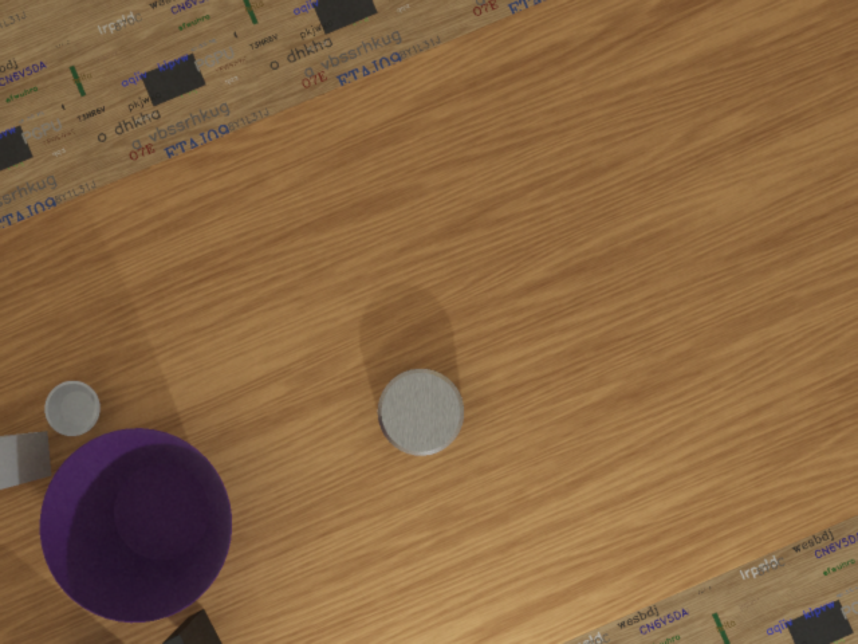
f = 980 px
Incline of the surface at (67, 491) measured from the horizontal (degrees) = 68
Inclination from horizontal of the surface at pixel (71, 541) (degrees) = 66
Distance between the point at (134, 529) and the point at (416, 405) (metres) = 0.311
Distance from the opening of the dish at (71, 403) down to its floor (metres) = 0.014
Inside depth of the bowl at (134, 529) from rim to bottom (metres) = 0.087
